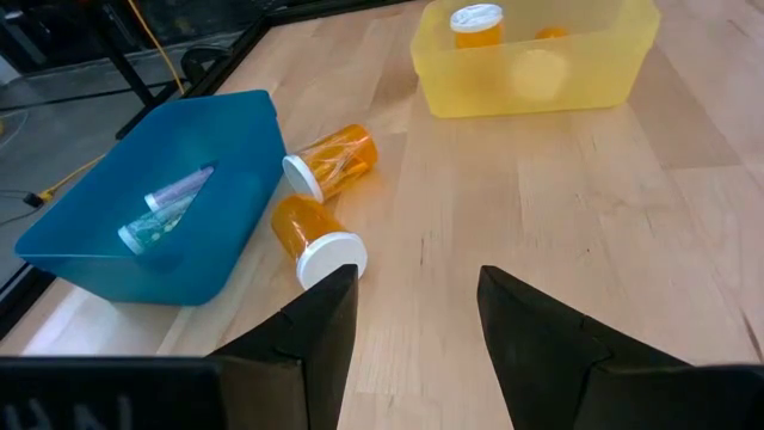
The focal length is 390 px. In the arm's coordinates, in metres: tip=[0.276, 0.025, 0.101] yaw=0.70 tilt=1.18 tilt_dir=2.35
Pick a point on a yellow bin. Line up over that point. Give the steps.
Yellow bin: at (538, 72)
Where the gripper would land: (453, 428)
Offset right in the image ≈ 0.105 m
Offset up in the image ≈ 0.245 m
Image right, in the arm's axes = (cos(yaw), sin(yaw)) = (cos(0.70), sin(0.70)) = (0.765, 0.644)
Image up, in the arm's axes = (-sin(yaw), cos(yaw)) = (-0.644, 0.765)
Move = offset right * image right + offset up * image up = 0.105 * (0.765, 0.644) + 0.245 * (-0.644, 0.765) = (-0.077, 0.255) m
Target = tip + move = (0.276, 0.025) + (-0.077, 0.255) = (0.199, 0.280) m
Distance to move = sqrt((-0.077)^2 + 0.255^2) = 0.266 m
Lined up to begin with (within 0.02 m)? 0.266 >= 0.02, so no
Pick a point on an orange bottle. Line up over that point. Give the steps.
Orange bottle: at (479, 24)
Where the gripper would land: (453, 428)
Offset right in the image ≈ 0.069 m
Offset up in the image ≈ 0.300 m
Image right, in the arm's axes = (cos(yaw), sin(yaw)) = (cos(0.70), sin(0.70)) = (0.765, 0.644)
Image up, in the arm's axes = (-sin(yaw), cos(yaw)) = (-0.644, 0.765)
Move = offset right * image right + offset up * image up = 0.069 * (0.765, 0.644) + 0.300 * (-0.644, 0.765) = (-0.140, 0.274) m
Target = tip + move = (0.276, 0.025) + (-0.140, 0.274) = (0.136, 0.299) m
Distance to move = sqrt((-0.140)^2 + 0.274^2) = 0.308 m
Lined up to begin with (within 0.02 m)? 0.308 >= 0.02, so no
